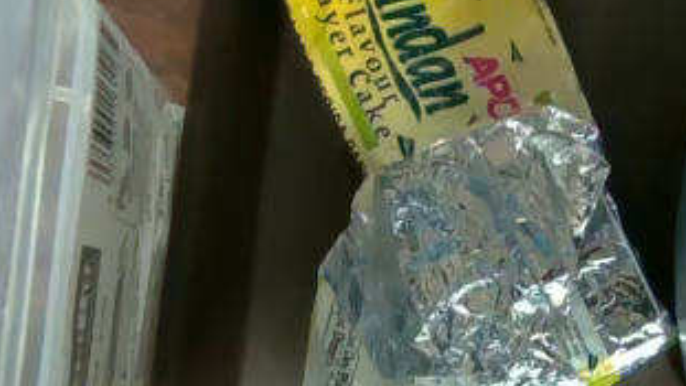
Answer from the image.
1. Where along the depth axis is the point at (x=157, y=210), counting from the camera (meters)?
0.146 m
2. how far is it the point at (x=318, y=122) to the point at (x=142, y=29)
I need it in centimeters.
4.2 cm
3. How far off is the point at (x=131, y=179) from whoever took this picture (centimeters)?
12.5 cm
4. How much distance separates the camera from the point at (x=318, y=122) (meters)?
0.169 m
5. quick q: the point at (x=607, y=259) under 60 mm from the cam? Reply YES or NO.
NO
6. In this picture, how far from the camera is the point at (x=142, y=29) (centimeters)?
16.9 cm
